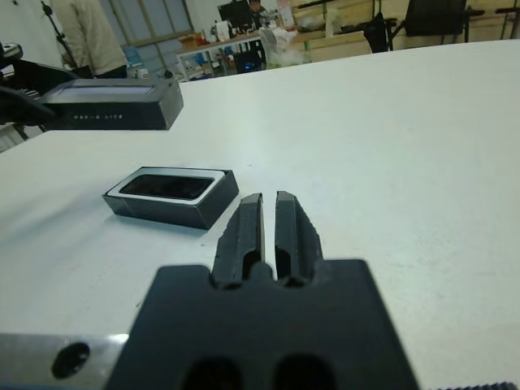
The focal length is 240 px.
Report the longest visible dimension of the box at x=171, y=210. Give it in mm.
My estimate is 107 millimeters.

